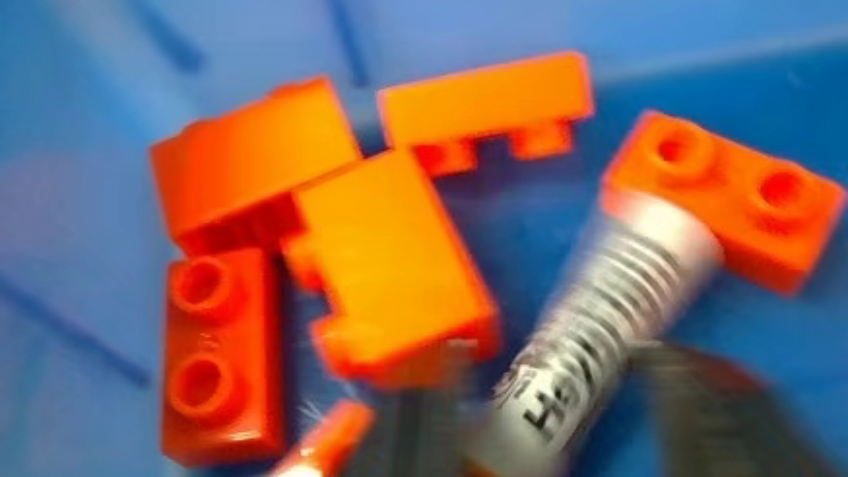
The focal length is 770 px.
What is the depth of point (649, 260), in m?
0.12
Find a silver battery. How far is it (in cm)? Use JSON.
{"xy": [581, 361], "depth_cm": 11.0}
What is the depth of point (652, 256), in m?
0.12
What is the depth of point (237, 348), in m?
0.12
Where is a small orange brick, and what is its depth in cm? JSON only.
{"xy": [720, 196], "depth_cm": 12.1}
